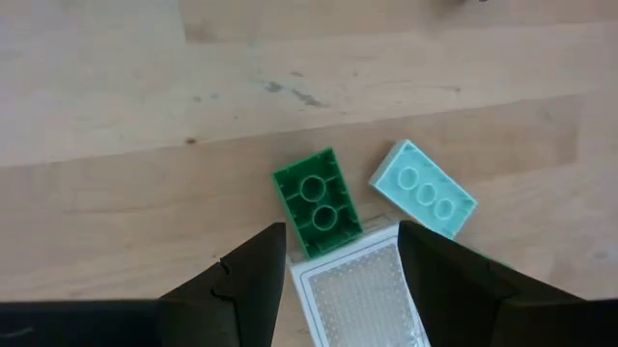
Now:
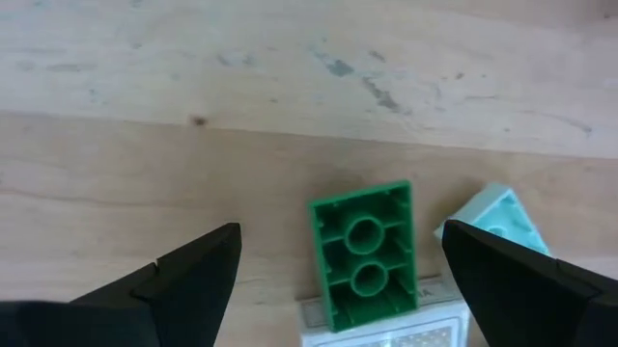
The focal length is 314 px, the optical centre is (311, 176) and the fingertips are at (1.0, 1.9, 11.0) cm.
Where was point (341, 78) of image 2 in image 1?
[276, 93]
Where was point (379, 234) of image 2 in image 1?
[323, 186]
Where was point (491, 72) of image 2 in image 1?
[378, 67]
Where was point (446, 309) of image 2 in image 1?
[387, 232]
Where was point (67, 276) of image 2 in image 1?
[126, 263]
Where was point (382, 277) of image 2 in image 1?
[334, 215]
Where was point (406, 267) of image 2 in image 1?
[348, 205]
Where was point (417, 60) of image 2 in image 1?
[324, 70]
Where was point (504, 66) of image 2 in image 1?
[385, 61]
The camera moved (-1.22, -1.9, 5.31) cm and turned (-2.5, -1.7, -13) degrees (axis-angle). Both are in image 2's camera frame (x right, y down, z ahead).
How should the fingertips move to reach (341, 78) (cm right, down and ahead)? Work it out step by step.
In image 1: (276, 93)
Lens distortion: small
Corrected for the turn = (276, 93) rotated by (2.5, 1.7, 13) degrees = (306, 74)
Disparity in x = 306 − 341 = -35 px
Pixels from centre = 306 − 311 = -5 px
Depth = (focal length × move right − pixels from centre × move ahead) ÷ disparity = (314 × (-1.22) − (-5) × 5.31) ÷ (-35) = (-383.08 − (-26.55)) ÷ (-35) = -356.53 ÷ (-35) = 10.2 cm
Right of the camera = (x − centre x) × depth ÷ focal length = (341 − 311) × 10.2 ÷ 314 = 1.0 cm
Down from the camera = (y − centre y) × depth ÷ focal length = (78 − 176) × 10.2 ÷ 314 = -3.2 cm
From the fingertips = (right, down, depth) − fingertips = (1.0, -3.2, 10.2) − (1.0, 1.9, 11.0) = (0.0, -5.1, -0.8) cm
Between the fingers? no
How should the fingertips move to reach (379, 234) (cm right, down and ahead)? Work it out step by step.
In image 1: (323, 186)
Lens distortion: small
Corrected for the turn = (323, 186) rotated by (2.5, 1.7, 13) degrees = (331, 176)
Disparity in y = 176 − 234 = -58 px
Pixels from centre = 176 − 176 = 0 px
Depth = (focal length × move down − pixels from centre × move ahead) ÷ disparity = (314 × (-1.9) − 0 × 5.31) ÷ (-58) = (-596.6 − 0) ÷ (-58) = -596.6 ÷ (-58) = 10.3 cm
Right of the camera = (x − centre x) × depth ÷ focal length = (379 − 311) × 10.3 ÷ 314 = 2.2 cm
Down from the camera = (y − centre y) × depth ÷ focal length = (234 − 176) × 10.3 ÷ 314 = 1.9 cm
From the fingertips = (right, down, depth) − fingertips = (2.2, 1.9, 10.3) − (1.0, 1.9, 11.0) = (1.2, 0.0, -0.7) cm
Between the fingers? yes
